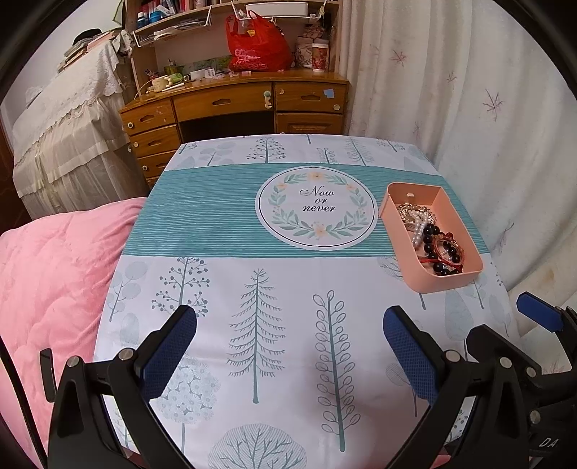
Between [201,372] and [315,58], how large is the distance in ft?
4.239

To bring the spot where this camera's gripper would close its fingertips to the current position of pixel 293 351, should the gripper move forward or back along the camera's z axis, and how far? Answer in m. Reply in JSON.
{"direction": "forward", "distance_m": 0.089}

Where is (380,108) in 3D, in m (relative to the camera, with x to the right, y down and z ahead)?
(0.320, -0.466, 0.609)

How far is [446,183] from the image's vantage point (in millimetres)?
413

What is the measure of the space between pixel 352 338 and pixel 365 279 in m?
0.081

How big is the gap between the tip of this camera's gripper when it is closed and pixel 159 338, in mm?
77

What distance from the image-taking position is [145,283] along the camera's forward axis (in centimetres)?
26.5

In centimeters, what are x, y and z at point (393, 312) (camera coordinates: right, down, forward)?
(5.2, 3.4, 9.7)

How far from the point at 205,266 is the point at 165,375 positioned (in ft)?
0.730

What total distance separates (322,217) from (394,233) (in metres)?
0.112

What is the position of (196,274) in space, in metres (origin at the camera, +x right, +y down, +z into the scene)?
(-0.120, 0.040, 0.276)

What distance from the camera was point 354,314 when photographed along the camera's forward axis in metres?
0.243

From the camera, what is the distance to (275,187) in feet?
1.252

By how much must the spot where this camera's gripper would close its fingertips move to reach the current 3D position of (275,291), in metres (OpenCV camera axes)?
(-0.014, 0.022, 0.132)

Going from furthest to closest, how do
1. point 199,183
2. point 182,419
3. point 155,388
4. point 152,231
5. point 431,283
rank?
point 199,183 → point 152,231 → point 431,283 → point 182,419 → point 155,388

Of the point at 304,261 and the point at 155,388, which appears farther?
the point at 304,261

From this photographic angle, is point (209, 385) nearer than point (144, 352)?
No

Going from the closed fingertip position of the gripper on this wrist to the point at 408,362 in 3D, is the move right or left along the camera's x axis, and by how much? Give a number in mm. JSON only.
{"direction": "right", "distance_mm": 53}

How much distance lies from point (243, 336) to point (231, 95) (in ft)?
3.288

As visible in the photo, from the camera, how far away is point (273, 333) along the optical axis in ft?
0.760

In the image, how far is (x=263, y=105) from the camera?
87.5 cm

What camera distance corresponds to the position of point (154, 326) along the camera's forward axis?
0.229 metres

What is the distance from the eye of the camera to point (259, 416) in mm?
175

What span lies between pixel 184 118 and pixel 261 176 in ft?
2.706

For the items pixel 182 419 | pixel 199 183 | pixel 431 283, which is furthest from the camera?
pixel 199 183

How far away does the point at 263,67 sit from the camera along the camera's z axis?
84.7cm

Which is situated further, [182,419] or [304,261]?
[304,261]
